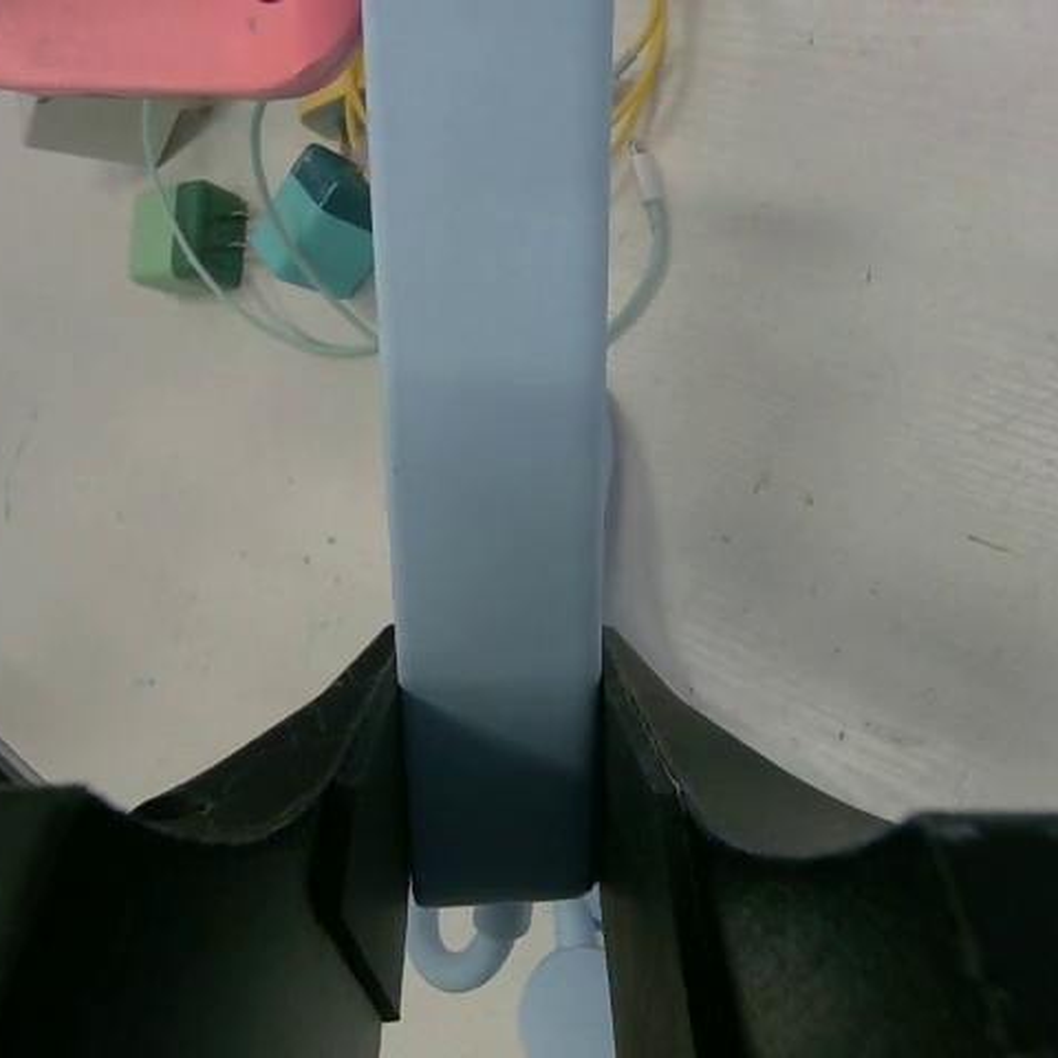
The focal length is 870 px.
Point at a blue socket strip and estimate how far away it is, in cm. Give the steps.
Location: (486, 331)
Edge pixels: (386, 454), (609, 454)
Apparent size = 609 - 386 = 223 px
True size: about 2.7 cm
Distance = focal length * true size / apparent size = 870 * 2.7 / 223 = 10.5 cm
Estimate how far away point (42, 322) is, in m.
0.452
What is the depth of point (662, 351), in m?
0.277
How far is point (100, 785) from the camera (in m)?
0.419
